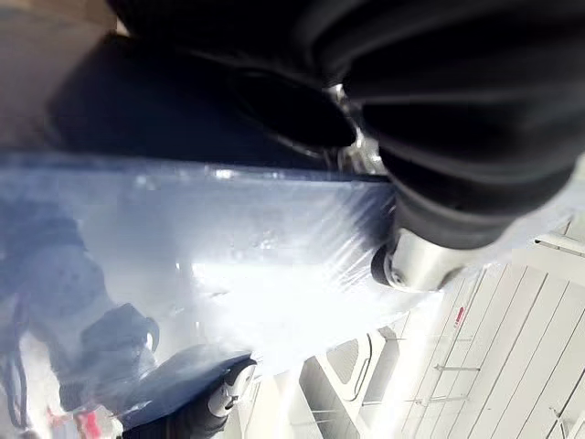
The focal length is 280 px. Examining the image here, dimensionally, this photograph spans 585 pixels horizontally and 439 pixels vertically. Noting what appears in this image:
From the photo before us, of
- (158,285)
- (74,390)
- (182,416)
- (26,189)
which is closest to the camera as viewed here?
(26,189)

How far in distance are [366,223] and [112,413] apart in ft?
0.430

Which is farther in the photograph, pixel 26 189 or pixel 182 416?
pixel 182 416

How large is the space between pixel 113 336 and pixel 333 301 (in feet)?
0.254

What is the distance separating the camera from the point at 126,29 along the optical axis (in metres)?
0.072

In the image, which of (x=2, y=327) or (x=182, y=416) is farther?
(x=182, y=416)

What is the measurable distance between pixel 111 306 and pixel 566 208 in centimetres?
17.8

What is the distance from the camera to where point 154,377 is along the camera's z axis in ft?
0.355

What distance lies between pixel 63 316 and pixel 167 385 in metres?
0.074

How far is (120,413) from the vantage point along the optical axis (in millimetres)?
120

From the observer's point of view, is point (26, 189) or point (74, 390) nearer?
point (26, 189)

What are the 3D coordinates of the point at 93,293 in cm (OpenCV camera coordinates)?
(-4.9, 1.5, 6.5)

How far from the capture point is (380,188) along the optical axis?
2.97 inches

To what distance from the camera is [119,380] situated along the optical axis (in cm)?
10.0

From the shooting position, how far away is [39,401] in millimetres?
86

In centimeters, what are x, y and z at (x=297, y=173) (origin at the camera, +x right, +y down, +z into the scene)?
(-0.1, -1.2, 6.3)

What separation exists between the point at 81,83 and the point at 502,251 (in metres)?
0.168

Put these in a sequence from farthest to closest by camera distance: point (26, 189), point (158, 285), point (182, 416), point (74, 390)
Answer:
point (182, 416)
point (74, 390)
point (158, 285)
point (26, 189)

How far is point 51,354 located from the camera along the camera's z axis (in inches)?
2.89

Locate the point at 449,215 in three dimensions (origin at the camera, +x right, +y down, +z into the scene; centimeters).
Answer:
(3.1, -0.3, 5.8)

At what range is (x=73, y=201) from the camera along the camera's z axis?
0.049 metres

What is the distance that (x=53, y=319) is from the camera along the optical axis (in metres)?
0.065

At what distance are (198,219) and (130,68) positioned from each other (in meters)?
0.048
